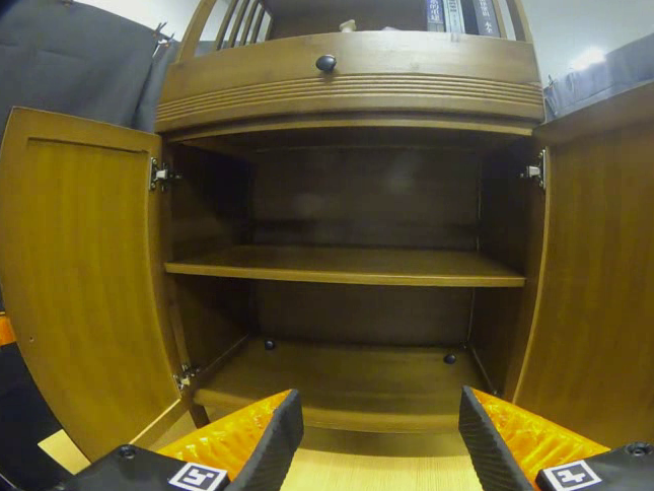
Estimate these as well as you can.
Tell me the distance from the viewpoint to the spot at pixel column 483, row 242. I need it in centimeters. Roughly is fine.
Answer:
63 cm
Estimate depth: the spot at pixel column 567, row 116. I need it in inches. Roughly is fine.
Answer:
10 in
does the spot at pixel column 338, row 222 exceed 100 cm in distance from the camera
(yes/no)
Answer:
no
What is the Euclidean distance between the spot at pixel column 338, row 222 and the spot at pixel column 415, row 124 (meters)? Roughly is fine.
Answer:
0.41 m
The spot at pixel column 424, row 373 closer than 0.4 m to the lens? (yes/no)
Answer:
no
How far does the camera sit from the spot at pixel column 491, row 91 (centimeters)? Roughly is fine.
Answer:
33 cm
